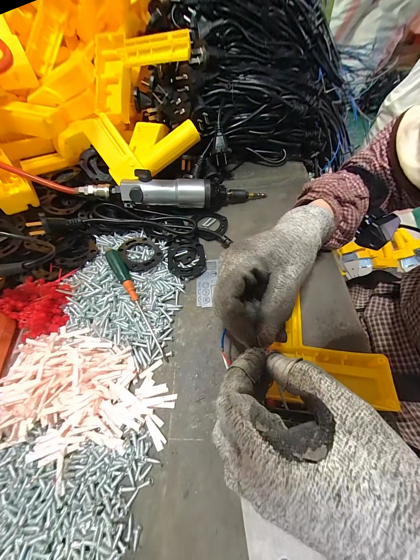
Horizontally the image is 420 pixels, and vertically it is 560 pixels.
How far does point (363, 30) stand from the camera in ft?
5.199

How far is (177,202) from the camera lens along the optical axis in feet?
1.054

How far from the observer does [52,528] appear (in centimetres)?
16.8

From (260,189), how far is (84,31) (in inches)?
16.55

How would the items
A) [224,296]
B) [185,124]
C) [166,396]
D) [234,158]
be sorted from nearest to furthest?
[224,296] → [166,396] → [185,124] → [234,158]

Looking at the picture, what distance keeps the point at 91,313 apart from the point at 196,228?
0.170 meters

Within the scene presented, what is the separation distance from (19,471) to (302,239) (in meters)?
0.312

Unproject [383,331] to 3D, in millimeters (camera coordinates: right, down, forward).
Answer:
(271, 80, 337)

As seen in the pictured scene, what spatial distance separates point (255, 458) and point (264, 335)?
0.075 m

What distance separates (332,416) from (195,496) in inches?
5.67

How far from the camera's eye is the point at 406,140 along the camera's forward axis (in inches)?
9.42

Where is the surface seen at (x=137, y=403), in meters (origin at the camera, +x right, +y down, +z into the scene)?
(-0.070, 0.120, 0.209)

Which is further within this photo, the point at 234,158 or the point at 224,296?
the point at 234,158

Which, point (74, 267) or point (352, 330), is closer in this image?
point (352, 330)

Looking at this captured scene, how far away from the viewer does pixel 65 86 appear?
32.0cm

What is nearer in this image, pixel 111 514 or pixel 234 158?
pixel 111 514

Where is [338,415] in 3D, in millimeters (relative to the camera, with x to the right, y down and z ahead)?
(67, 71, 113)

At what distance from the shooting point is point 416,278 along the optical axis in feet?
1.033

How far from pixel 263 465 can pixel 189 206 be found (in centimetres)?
30.6

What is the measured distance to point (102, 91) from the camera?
0.335 m

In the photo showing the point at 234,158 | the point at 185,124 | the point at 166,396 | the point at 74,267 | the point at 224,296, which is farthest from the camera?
the point at 234,158

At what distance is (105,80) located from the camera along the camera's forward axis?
13.26 inches

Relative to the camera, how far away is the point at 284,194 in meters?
0.342
